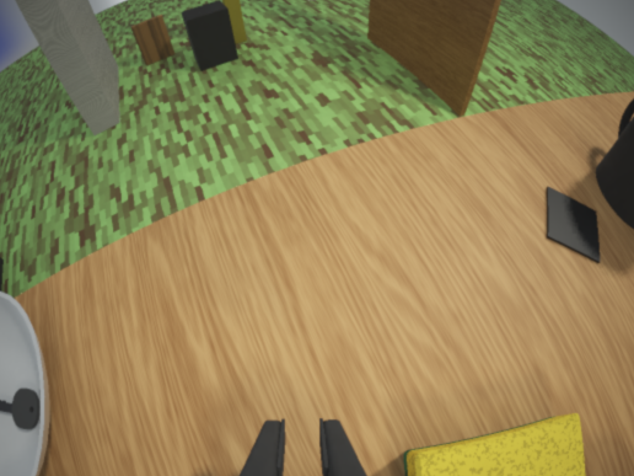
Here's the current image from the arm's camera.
Gripper needs to face the key at pixel (21, 407). What's the shift across and up/down?
Go 178mm left and 34mm down.
Would you say the tile at pixel (573, 225) is less than 100mm from the gripper's fingertips? True or false?
False.
Which way should you move, and how far in each direction, so you point directly at pixel (622, 298)?
The offset is 228mm right and 32mm up.
The gripper should point straight at pixel (457, 313). How far must it move in each in-plane direction?
Translate 86mm right and 24mm up.
What's the left-right separation from the fingertips to pixel (407, 372)?
Estimate: 54mm right.
